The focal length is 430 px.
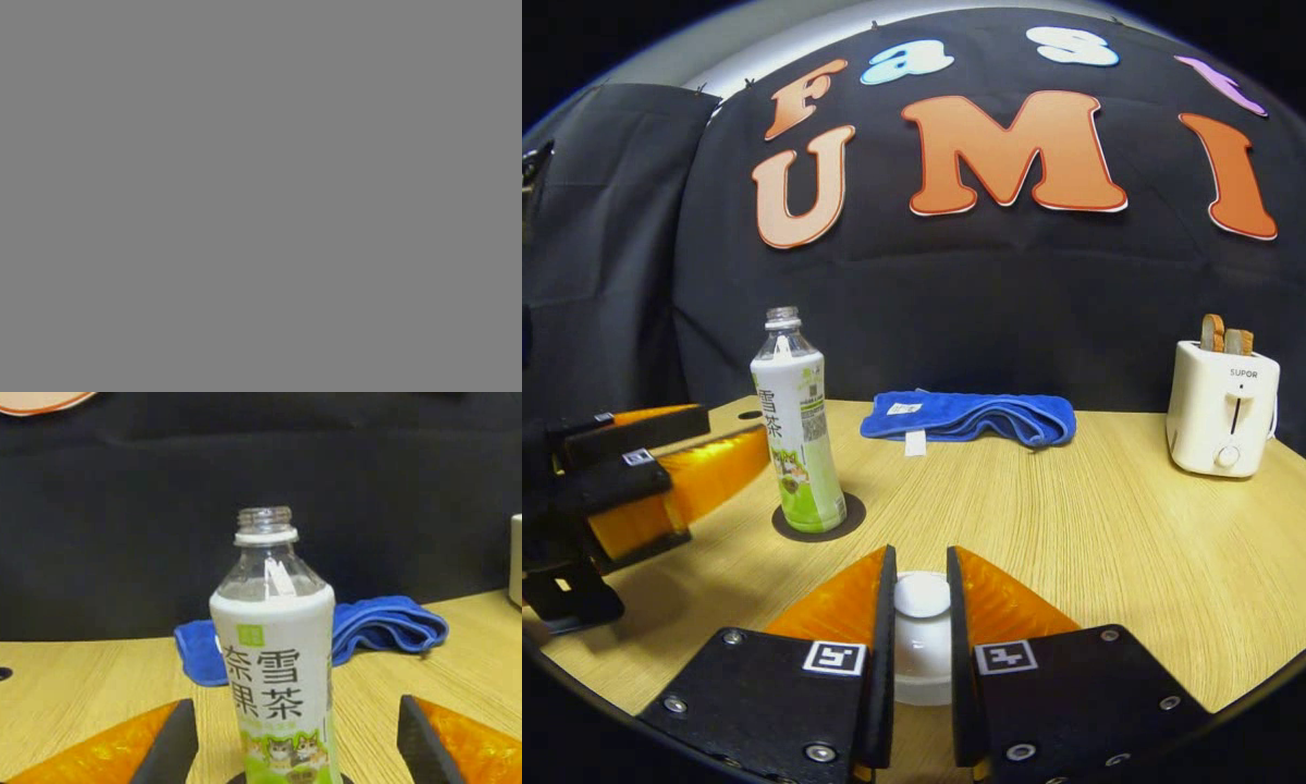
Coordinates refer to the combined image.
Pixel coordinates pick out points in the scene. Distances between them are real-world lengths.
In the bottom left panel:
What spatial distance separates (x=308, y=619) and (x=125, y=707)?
11.26 inches

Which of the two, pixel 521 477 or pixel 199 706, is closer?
pixel 199 706

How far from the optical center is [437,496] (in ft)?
1.889

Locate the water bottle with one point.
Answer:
(275,667)

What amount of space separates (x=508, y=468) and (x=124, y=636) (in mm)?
665

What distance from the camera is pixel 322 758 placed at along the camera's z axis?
0.693 feet

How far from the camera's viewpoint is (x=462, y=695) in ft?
1.134

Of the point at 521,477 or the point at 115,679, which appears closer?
the point at 115,679

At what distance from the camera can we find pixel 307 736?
20.2 centimetres

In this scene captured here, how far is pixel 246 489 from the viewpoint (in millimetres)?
532

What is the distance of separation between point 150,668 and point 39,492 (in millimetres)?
300

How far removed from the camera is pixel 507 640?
0.445 meters

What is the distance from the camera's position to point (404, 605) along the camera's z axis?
0.469 m

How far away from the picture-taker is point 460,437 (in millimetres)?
550

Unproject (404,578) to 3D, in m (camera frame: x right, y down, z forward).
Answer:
(0.218, -0.013, 0.613)

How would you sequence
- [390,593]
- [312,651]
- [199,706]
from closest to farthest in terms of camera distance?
[312,651] < [199,706] < [390,593]

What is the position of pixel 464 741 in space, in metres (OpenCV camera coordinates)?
(0.063, 0.058, 0.115)

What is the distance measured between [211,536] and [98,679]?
25.7cm
